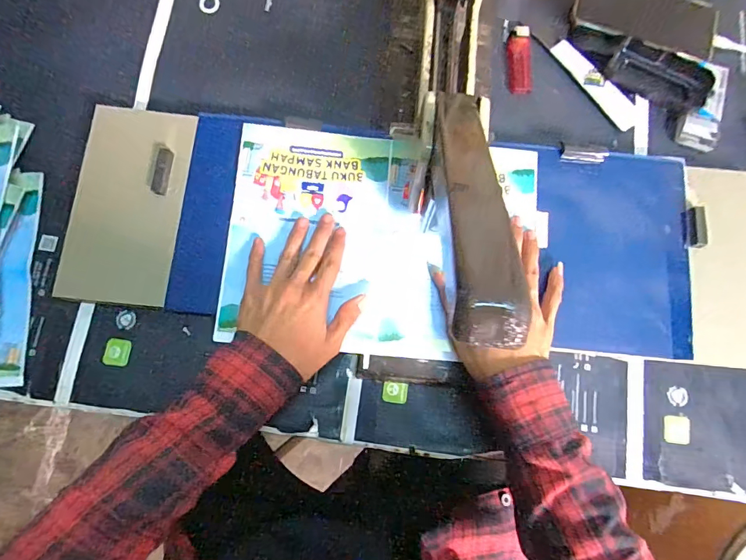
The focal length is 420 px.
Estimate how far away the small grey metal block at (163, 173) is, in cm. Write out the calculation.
Edge pixels: (166, 147), (157, 194)
Physical size ≈ 4.8 cm
Apparent size = sqrt((166 - 157)^2 + (194 - 147)^2) = 48 px
Depth = focal length * physical size / apparent size = 420 * 4.8 / 48 = 42.0 cm
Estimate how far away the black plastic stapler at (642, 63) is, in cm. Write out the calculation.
Edge pixels: (568, 38), (711, 92)
Physical size ≈ 17.1 cm
Apparent size = sqrt((711 - 568)^2 + (92 - 38)^2) = 153 px
Depth = focal length * physical size / apparent size = 420 * 17.1 / 153 = 46.9 cm
